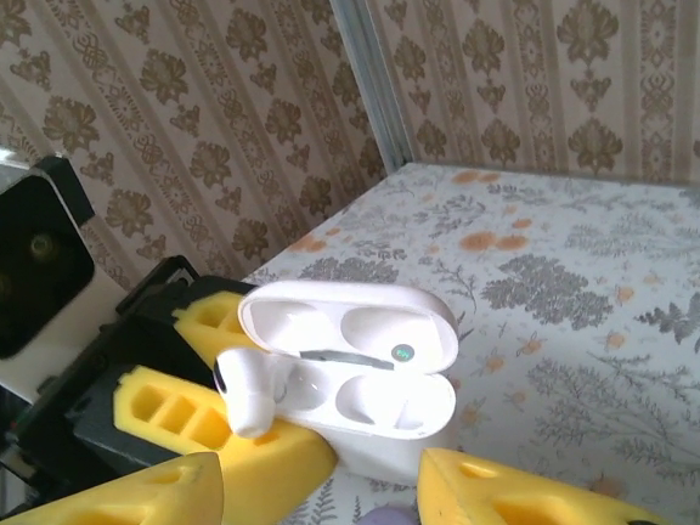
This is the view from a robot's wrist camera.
[request] Does the charging case located at (353,361) fall outside a 8 cm radius around the gripper's fingertips? Answer yes or no.
[reply] no
[request] Gripper should close in on the lid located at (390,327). Down or up in the image?
[reply] up
[request] fingertips to the left of the lid? Answer yes or no.
[reply] yes
